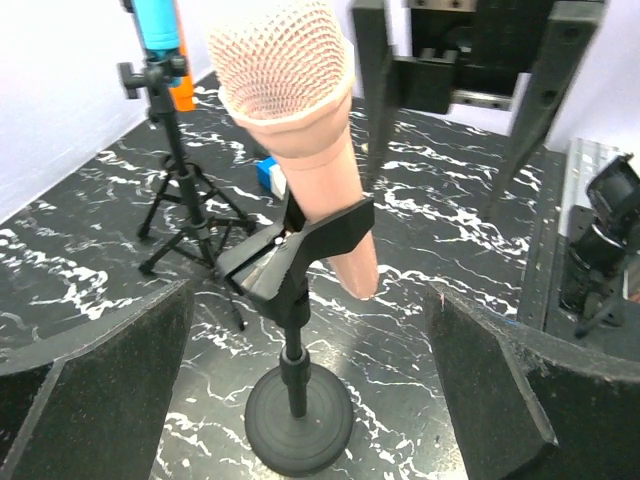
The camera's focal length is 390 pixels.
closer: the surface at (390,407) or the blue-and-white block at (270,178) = surface at (390,407)
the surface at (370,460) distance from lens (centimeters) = 37.3
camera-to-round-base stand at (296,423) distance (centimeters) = 39.2
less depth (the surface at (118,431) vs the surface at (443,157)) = surface at (118,431)
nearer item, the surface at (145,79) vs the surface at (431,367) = surface at (145,79)
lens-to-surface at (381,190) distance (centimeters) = 61.9
